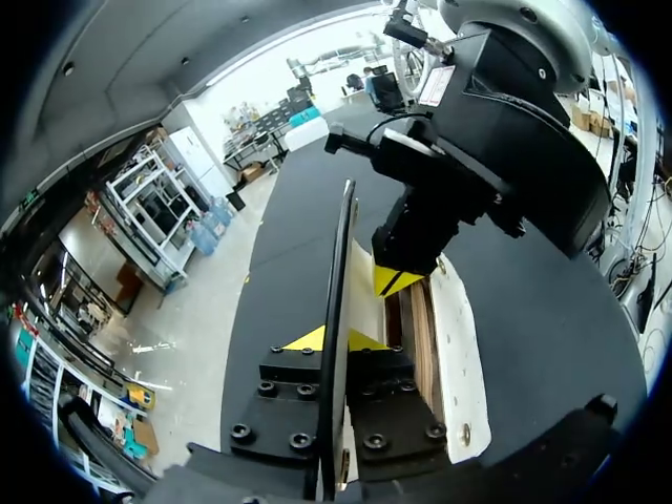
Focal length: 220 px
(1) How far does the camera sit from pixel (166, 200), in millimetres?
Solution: 3018 millimetres
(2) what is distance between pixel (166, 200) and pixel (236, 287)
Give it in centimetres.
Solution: 252 centimetres
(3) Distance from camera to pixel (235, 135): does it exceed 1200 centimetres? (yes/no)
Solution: no
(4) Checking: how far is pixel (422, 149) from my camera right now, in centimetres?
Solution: 9 centimetres
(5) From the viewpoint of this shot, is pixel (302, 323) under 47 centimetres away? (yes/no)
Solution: yes
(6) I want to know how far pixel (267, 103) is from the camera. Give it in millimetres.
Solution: 4353 millimetres
